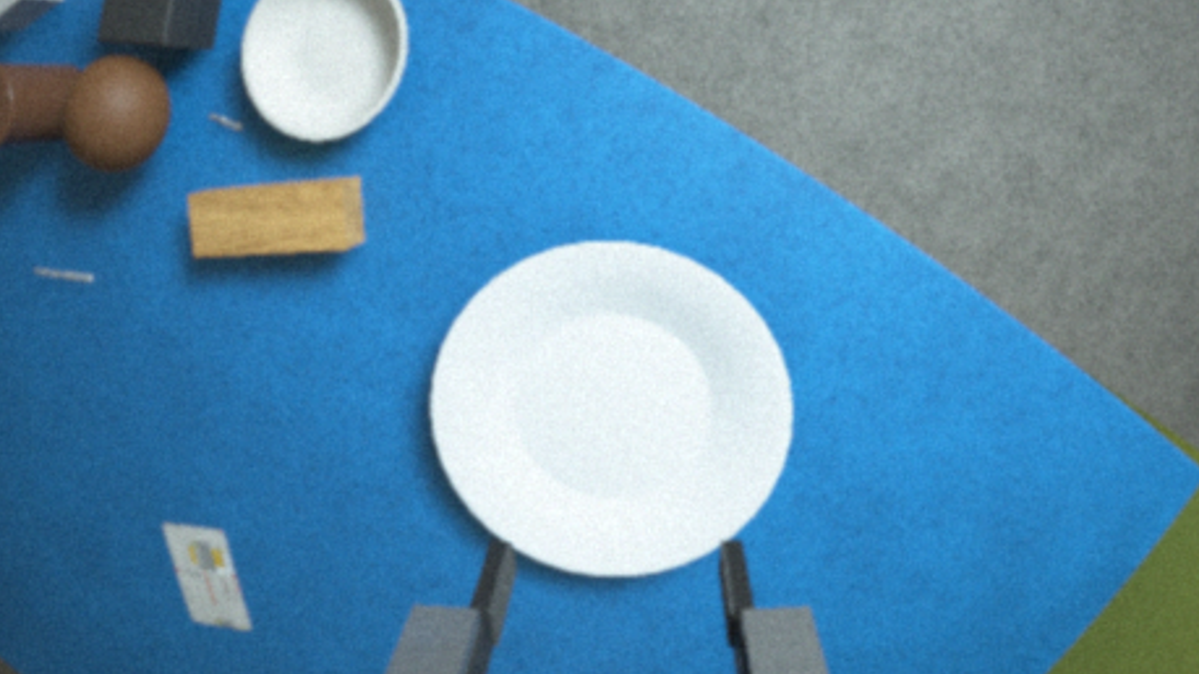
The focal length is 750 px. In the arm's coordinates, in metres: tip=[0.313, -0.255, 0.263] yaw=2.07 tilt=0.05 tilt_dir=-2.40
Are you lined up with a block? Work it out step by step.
Block: at (278, 218)
Spot straight below the gripper: (638, 325)
Offset right in the picture ≈ -0.188 m
Offset up in the picture ≈ 0.066 m
Picture right, in the arm's axes = (cos(yaw), sin(yaw)) = (cos(2.07), sin(2.07)) = (-0.479, 0.878)
Picture up, in the arm's axes = (-sin(yaw), cos(yaw)) = (-0.878, -0.479)
Move = offset right · picture right + offset up · picture up = -0.188 · (-0.479, 0.878) + 0.066 · (-0.878, -0.479) = (0.032, -0.197) m
Goal = tip + move = (0.313, -0.255) + (0.032, -0.197) = (0.345, -0.452) m
Length of the move = √(0.032² + (-0.197)²) = 0.200 m
Lined up (within 0.02 m)? 0.200 ≥ 0.02, so no
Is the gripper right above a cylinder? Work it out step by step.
Cylinder: at (16, 103)
Spot straight below the gripper: (638, 325)
Offset right in the picture ≈ -0.340 m
Offset up in the picture ≈ 0.149 m
Picture right, in the arm's axes = (cos(yaw), sin(yaw)) = (cos(2.07), sin(2.07)) = (-0.479, 0.878)
Picture up, in the arm's axes = (-sin(yaw), cos(yaw)) = (-0.878, -0.479)
Move = offset right · picture right + offset up · picture up = -0.340 · (-0.479, 0.878) + 0.149 · (-0.878, -0.479) = (0.032, -0.370) m
Goal = tip + move = (0.313, -0.255) + (0.032, -0.370) = (0.345, -0.625) m
Length of the move = √(0.032² + (-0.370)²) = 0.371 m
Lined up (within 0.02 m)? 0.371 ≥ 0.02, so no
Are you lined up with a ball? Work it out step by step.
Ball: at (116, 113)
Spot straight below the gripper: (638, 325)
Offset right in the picture ≈ -0.269 m
Offset up in the picture ≈ 0.133 m
Picture right, in the arm's axes = (cos(yaw), sin(yaw)) = (cos(2.07), sin(2.07)) = (-0.479, 0.878)
Picture up, in the arm's axes = (-sin(yaw), cos(yaw)) = (-0.878, -0.479)
Move = offset right · picture right + offset up · picture up = -0.269 · (-0.479, 0.878) + 0.133 · (-0.878, -0.479) = (0.012, -0.300) m
Goal = tip + move = (0.313, -0.255) + (0.012, -0.300) = (0.325, -0.555) m
Length of the move = √(0.012² + (-0.300)²) = 0.300 m
Lined up (within 0.02 m)? 0.300 ≥ 0.02, so no
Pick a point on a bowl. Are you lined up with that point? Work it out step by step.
Bowl: at (325, 48)
Spot straight below the gripper: (638, 325)
Offset right in the picture ≈ -0.165 m
Offset up in the picture ≈ 0.156 m
Picture right, in the arm's axes = (cos(yaw), sin(yaw)) = (cos(2.07), sin(2.07)) = (-0.479, 0.878)
Picture up, in the arm's axes = (-sin(yaw), cos(yaw)) = (-0.878, -0.479)
Move = offset right · picture right + offset up · picture up = -0.165 · (-0.479, 0.878) + 0.156 · (-0.878, -0.479) = (-0.058, -0.220) m
Goal = tip + move = (0.313, -0.255) + (-0.058, -0.220) = (0.255, -0.475) m
Length of the move = √((-0.058)² + (-0.220)²) = 0.228 m
Lined up (within 0.02 m)? 0.228 ≥ 0.02, so no
